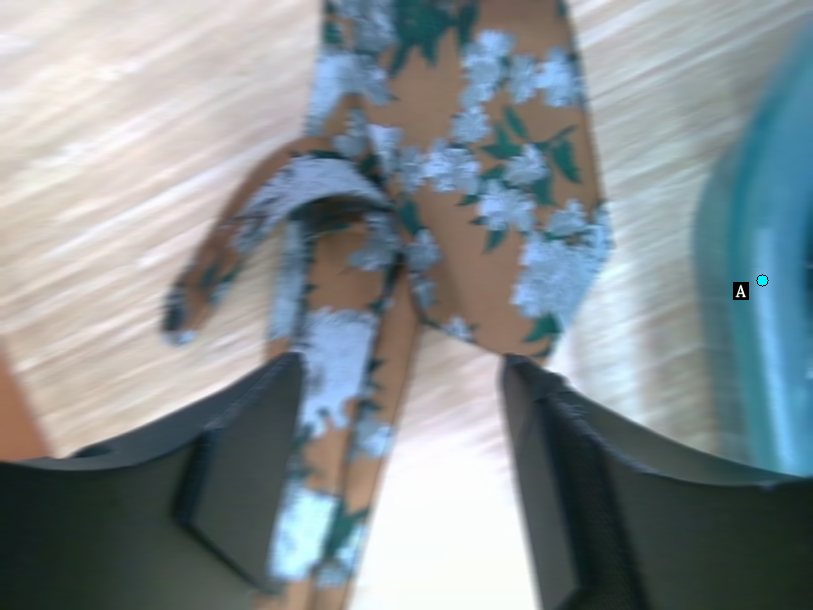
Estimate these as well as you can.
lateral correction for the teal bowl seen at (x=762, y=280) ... Right
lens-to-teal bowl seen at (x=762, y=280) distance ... 11 cm
